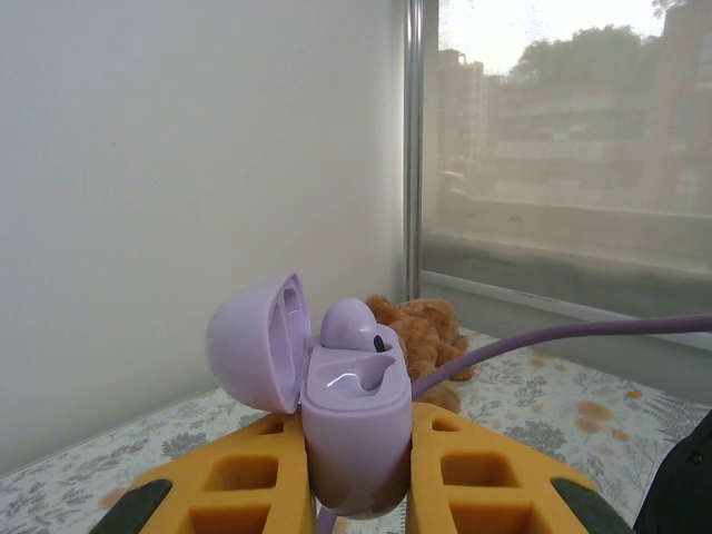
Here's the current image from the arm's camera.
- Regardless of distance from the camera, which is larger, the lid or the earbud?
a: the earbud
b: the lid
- b
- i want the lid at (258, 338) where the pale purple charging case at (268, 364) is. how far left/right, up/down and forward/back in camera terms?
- 0.002 m right, 0.004 m down, 0.001 m back.
